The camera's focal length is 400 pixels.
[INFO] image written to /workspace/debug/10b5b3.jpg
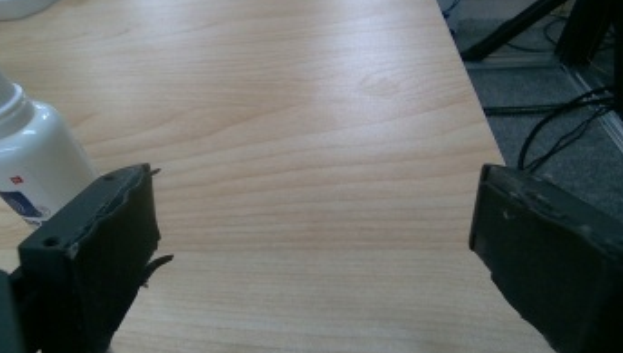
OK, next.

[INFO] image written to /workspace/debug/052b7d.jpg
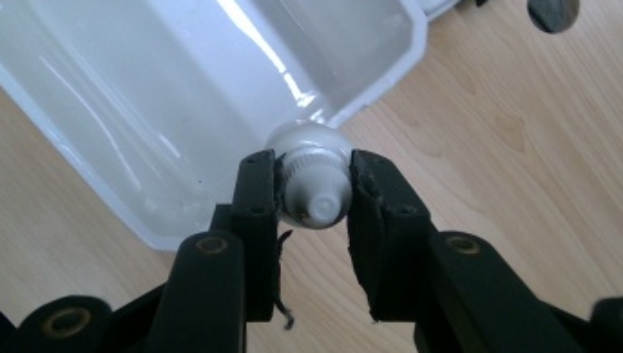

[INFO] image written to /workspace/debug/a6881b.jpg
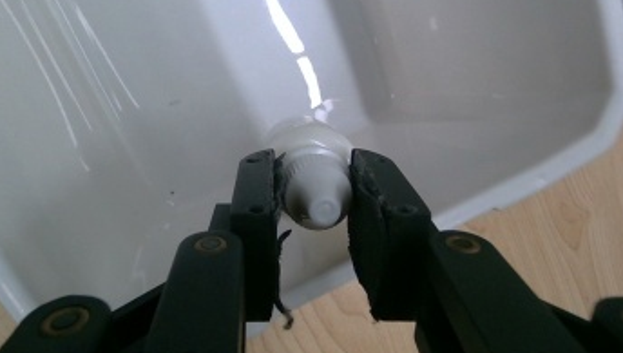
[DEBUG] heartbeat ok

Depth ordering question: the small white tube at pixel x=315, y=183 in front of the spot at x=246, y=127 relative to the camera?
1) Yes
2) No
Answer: 1
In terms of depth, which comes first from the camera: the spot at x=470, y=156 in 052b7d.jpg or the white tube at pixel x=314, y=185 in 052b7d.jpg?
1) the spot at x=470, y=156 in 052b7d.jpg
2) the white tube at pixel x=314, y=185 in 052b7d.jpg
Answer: 2
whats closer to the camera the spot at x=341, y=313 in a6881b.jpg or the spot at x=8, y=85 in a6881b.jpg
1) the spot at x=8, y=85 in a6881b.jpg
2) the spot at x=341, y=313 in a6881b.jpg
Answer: 1
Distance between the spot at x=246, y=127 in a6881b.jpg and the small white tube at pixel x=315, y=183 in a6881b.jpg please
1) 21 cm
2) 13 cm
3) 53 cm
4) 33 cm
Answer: 2
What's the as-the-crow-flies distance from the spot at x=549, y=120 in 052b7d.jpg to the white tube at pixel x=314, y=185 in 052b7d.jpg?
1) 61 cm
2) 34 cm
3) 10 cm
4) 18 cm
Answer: 2
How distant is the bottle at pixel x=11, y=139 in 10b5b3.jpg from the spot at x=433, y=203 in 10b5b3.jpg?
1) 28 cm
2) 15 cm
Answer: 2
